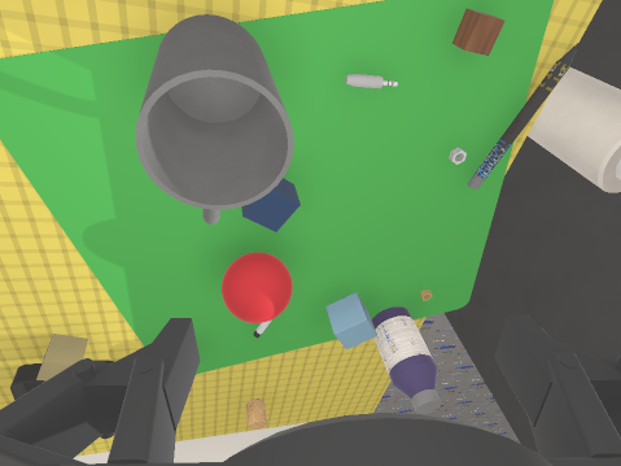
camera to the mug seen at column 213, row 118 distance pls
Roughly is fine.
about 284 mm
Distance of the ball seen at column 257, row 287 from camera < 150 mm? Return a boolean.
false
Which is farther out, the marker seen at column 523, row 117 or the plug seen at column 367, row 81?
the marker
